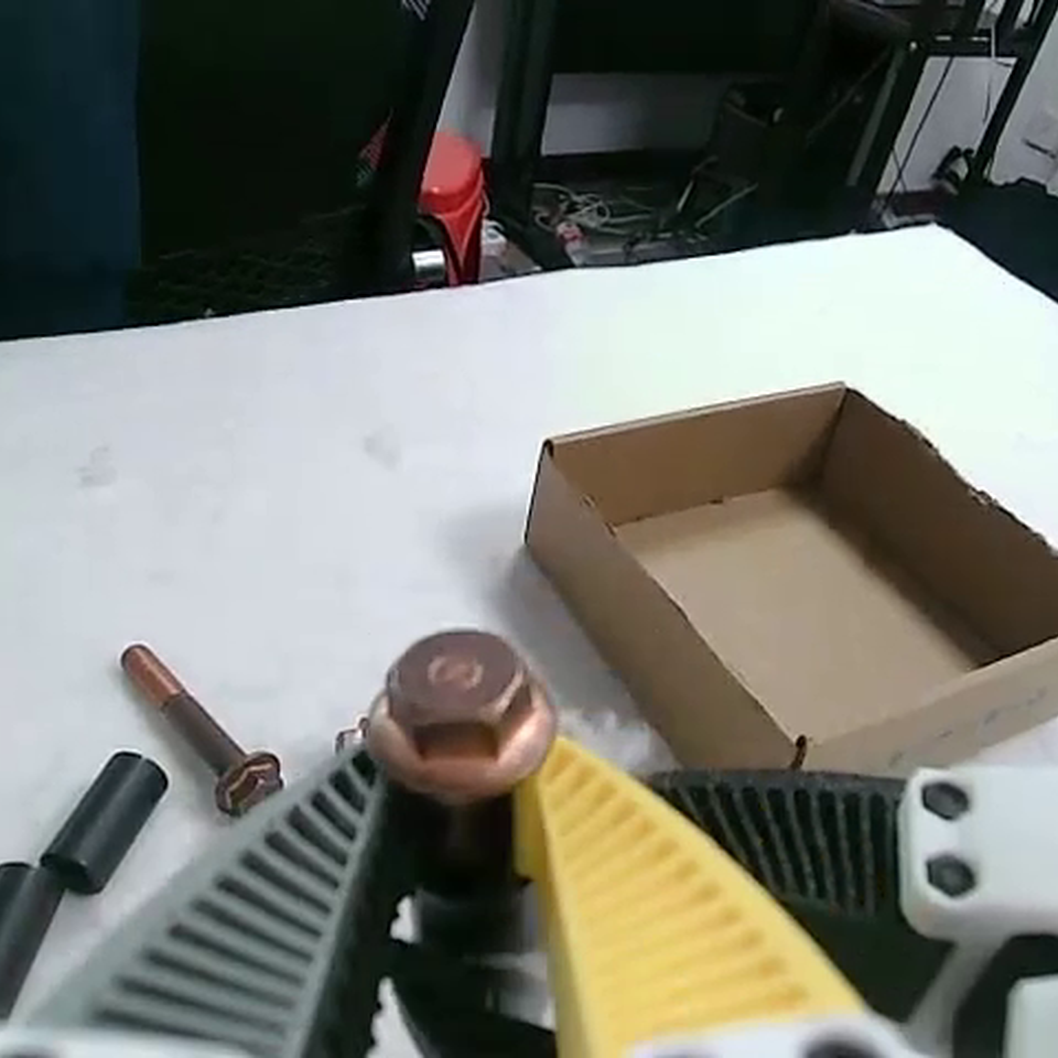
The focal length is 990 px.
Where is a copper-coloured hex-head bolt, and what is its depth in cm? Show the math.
Location: (459, 717)
Opposite edges: (399, 782), (520, 660)
Span in pixels = sqrt((520 - 399)^2 + (782 - 660)^2) = 172 px
Actual span ≈ 1.8 cm
Depth = focal length * actual span / span in pixels = 990 * 1.8 / 172 = 10.4 cm
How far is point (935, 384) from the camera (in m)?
0.524
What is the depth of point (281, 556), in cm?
35.8
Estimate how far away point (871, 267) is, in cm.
62.3
